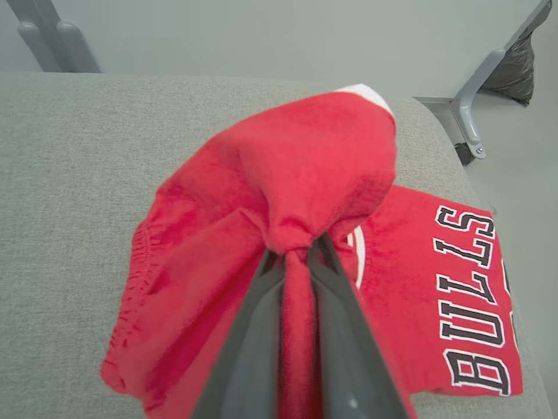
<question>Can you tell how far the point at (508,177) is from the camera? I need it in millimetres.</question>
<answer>902</answer>
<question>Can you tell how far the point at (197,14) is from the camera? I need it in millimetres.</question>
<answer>538</answer>
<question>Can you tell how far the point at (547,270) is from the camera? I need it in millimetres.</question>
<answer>775</answer>
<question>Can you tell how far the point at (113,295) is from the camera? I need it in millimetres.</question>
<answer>204</answer>
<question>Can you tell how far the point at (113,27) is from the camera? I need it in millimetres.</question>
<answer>543</answer>
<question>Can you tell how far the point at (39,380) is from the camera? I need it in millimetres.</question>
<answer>177</answer>
